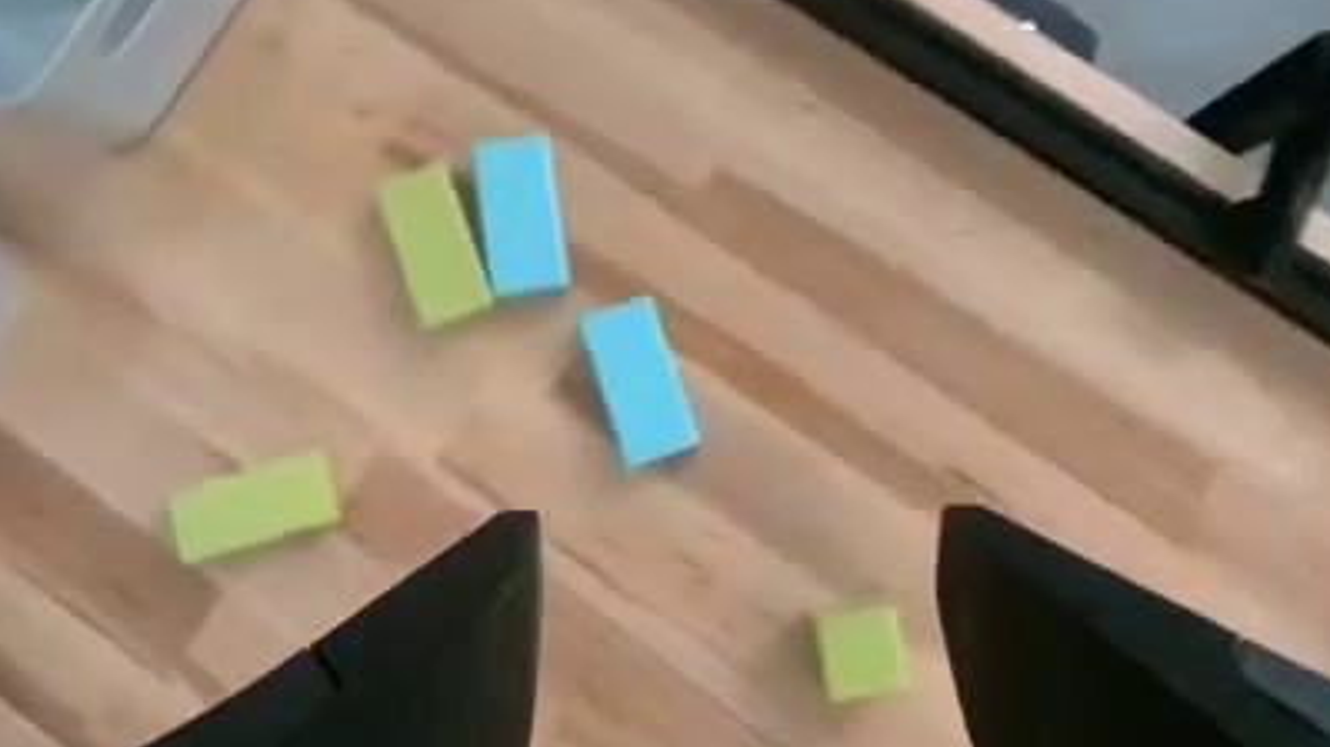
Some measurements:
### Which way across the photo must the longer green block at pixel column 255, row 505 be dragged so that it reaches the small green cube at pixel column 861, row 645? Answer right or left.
right

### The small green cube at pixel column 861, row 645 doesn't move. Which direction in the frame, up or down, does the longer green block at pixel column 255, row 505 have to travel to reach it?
down

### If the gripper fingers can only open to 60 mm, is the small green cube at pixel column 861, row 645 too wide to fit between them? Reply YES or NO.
NO

